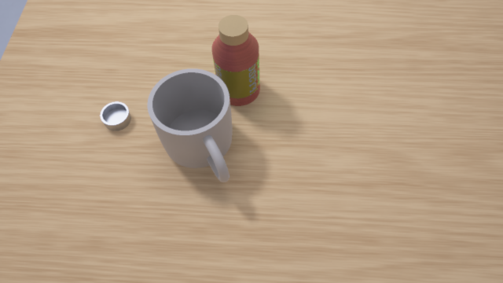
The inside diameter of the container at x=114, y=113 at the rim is 3 cm.
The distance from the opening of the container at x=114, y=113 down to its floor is 1 cm.
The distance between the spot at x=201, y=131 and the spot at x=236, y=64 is 9 cm.
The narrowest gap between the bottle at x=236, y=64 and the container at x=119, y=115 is 11 cm.
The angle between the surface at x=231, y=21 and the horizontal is 0°.
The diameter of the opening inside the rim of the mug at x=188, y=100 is 7 cm.
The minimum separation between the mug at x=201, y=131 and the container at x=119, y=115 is 4 cm.
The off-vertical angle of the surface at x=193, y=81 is 0°.
